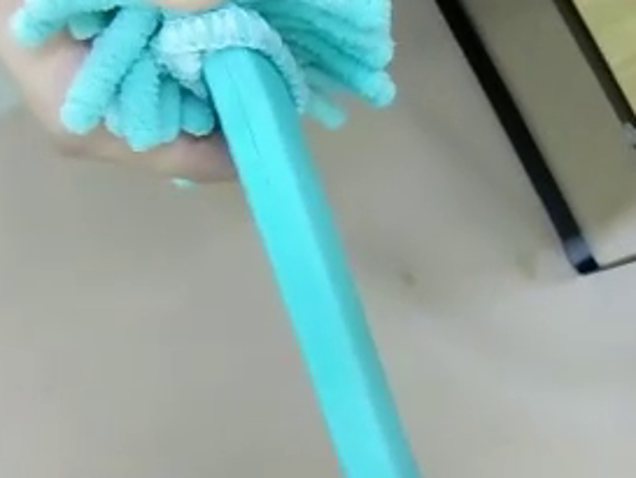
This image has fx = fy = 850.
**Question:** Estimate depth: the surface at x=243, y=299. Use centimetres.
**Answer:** approximately 40.9 centimetres

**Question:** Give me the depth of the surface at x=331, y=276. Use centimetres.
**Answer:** approximately 13.0 centimetres

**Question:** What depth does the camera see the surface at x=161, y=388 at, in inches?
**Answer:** approximately 16.1 inches

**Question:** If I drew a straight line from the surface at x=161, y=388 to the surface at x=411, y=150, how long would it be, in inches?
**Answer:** approximately 6.7 inches

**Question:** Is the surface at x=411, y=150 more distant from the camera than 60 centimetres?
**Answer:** no

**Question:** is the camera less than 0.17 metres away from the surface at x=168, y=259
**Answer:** no

